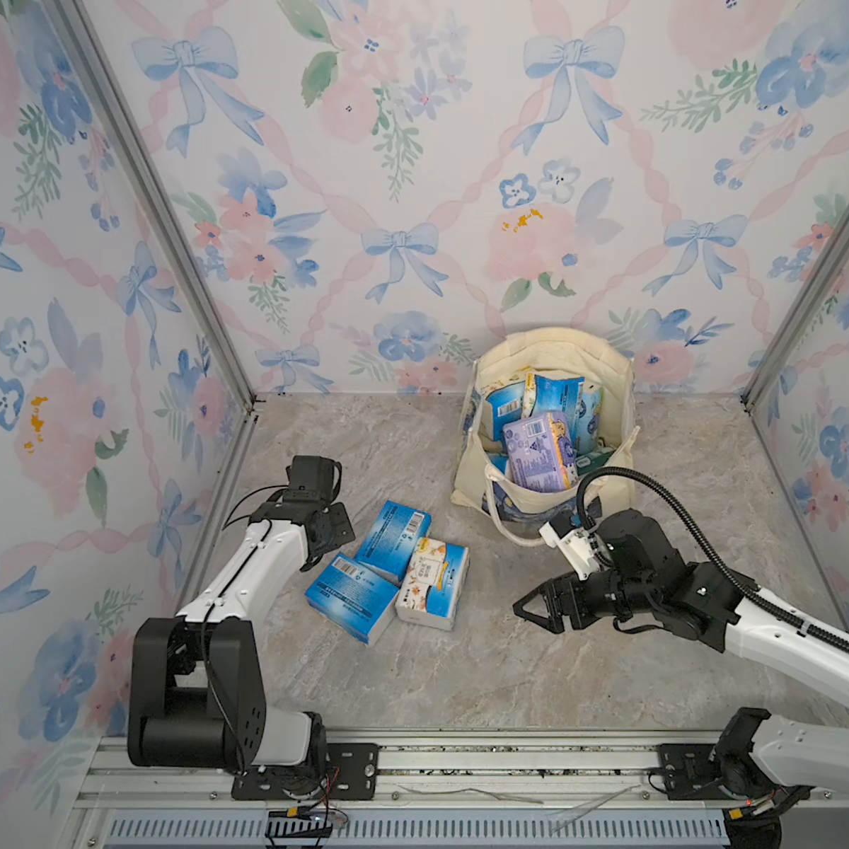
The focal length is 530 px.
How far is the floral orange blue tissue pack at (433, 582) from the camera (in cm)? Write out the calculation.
Physical span ≈ 9.9 cm
Edge pixels: (404, 575), (462, 590)
Span in pixels = √((462 − 404)² + (590 − 575)²) = 60 px
Depth = focal length × physical span ÷ span in pixels = 530 × 9.9 ÷ 60 = 87.5 cm
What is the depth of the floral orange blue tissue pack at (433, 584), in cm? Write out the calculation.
Physical span ≈ 13.9 cm
Edge pixels: (422, 625), (444, 542)
Span in pixels = √((444 − 422)² + (625 − 542)²) = 86 px
Depth = focal length × physical span ÷ span in pixels = 530 × 13.9 ÷ 86 = 85.7 cm
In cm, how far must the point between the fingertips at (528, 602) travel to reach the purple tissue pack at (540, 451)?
23.7
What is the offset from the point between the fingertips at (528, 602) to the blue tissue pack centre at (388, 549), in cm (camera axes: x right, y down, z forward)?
-22.4, -4.6, 15.8
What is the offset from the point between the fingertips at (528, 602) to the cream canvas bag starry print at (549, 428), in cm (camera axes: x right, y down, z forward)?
4.2, -25.1, 8.3
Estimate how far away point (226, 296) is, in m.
1.058
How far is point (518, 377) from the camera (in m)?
0.977
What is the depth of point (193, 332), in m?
1.064
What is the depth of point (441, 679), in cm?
84.3
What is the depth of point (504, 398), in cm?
94.6
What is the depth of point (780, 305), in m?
1.081
